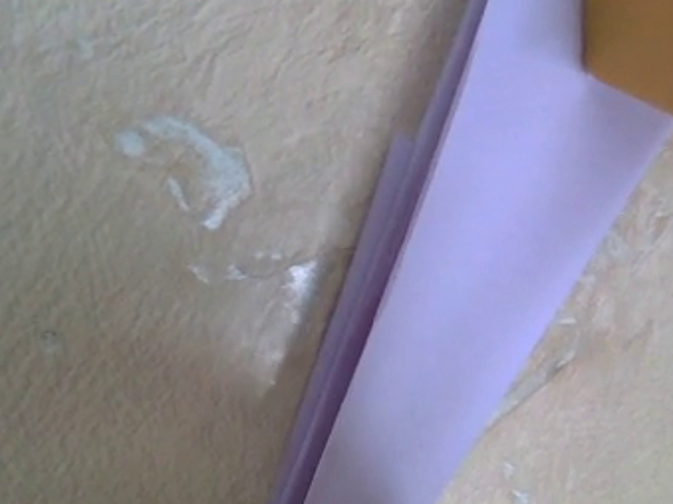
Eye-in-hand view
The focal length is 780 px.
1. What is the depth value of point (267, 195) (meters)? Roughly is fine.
About 0.09 m from the camera.
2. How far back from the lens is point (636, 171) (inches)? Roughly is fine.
The camera is 5 in from point (636, 171).
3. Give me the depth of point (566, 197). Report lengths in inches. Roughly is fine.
4 in.
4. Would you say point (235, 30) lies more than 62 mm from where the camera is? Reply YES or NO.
YES
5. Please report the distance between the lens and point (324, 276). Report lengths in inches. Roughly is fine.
Roughly 4 in from the viewpoint.
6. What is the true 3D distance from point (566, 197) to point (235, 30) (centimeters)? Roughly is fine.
roughly 6 cm
